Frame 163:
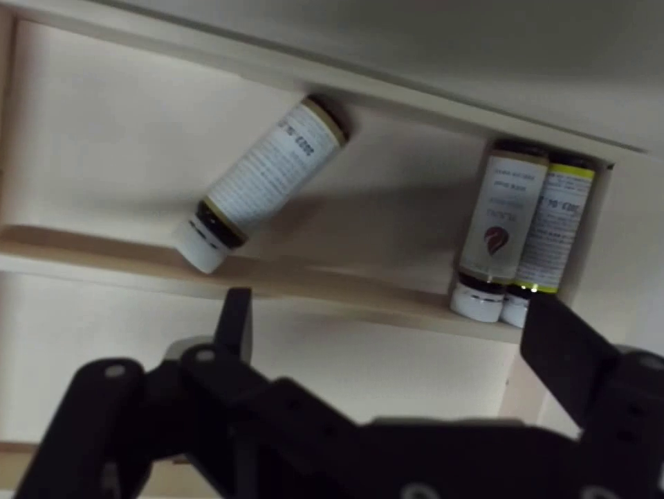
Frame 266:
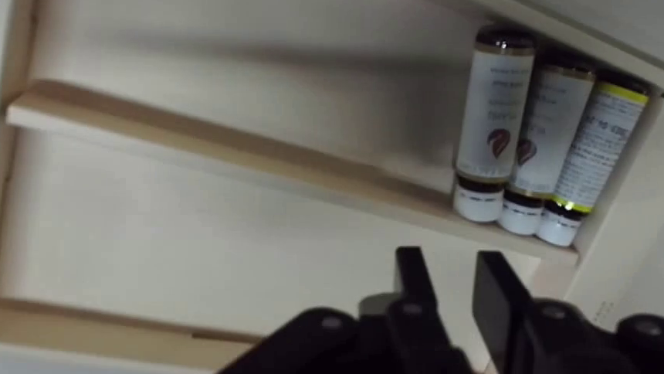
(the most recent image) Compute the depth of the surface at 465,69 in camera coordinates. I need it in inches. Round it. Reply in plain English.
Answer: Maybe 9 inches.
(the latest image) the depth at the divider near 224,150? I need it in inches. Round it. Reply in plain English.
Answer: I'd estimate 9 inches.
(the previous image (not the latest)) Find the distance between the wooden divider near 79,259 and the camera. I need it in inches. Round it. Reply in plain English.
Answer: Around 7 inches.
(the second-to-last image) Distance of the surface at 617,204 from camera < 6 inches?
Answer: No
